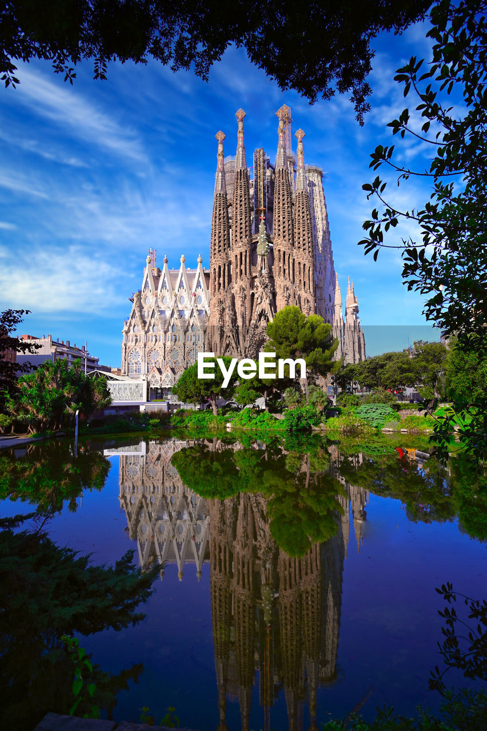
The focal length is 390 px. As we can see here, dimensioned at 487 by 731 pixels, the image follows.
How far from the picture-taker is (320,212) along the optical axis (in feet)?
184

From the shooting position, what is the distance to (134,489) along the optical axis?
27.5 ft

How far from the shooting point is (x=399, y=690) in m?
2.54

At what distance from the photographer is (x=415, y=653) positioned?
2916 millimetres

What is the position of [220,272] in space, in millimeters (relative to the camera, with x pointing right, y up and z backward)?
(-2484, 10221, -42906)

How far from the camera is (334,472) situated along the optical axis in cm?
963

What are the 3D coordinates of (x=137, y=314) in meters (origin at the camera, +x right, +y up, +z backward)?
(-14.81, 7.07, -54.47)

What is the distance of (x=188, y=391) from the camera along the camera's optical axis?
27219mm

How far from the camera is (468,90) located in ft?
7.00

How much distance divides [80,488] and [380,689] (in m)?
7.30

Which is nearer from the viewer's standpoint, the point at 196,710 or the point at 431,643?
the point at 196,710

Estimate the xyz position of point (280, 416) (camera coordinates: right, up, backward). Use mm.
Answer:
(2451, -3363, -25922)

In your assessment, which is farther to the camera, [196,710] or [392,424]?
[392,424]

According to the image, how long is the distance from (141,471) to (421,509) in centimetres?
692

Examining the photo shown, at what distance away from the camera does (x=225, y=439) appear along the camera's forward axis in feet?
62.5

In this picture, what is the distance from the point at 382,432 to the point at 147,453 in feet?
39.2

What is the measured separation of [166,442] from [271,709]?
1634 centimetres

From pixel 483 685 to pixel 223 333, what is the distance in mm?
38902

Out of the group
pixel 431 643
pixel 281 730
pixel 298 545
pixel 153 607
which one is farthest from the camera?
pixel 298 545

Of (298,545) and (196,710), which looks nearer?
(196,710)

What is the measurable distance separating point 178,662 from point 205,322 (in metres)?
51.4

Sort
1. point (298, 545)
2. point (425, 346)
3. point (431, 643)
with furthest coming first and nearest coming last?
point (425, 346)
point (298, 545)
point (431, 643)

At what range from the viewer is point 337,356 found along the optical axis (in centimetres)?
6175
